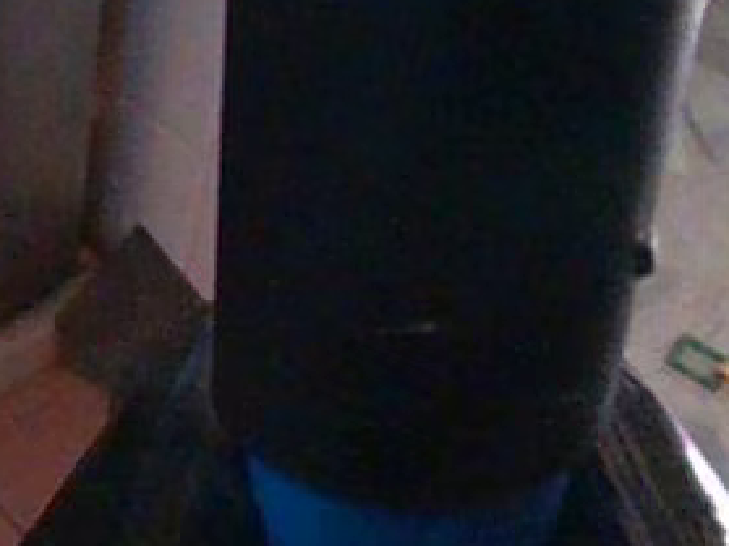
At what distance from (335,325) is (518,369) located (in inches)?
0.43

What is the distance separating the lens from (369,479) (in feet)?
0.198

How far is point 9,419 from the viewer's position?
105.4 centimetres

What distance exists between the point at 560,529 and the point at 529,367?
0.041 ft

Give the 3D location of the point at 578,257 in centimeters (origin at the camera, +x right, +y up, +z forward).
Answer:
(1.2, 0.1, 6.2)

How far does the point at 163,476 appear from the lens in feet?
0.224

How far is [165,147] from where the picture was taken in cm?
107.7

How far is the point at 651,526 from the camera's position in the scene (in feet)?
0.230

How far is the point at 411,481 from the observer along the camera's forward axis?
0.198 feet

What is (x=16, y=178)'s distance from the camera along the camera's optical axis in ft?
3.137

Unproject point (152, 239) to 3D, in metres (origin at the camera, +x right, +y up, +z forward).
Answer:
(-0.231, 0.037, 1.147)

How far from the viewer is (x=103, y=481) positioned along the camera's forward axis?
71 millimetres

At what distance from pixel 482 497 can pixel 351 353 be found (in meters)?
0.012

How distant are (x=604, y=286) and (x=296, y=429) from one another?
0.81 inches

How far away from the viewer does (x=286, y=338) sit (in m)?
0.061

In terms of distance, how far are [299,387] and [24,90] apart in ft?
2.980

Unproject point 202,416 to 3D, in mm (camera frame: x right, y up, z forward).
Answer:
(-11, -10, 72)
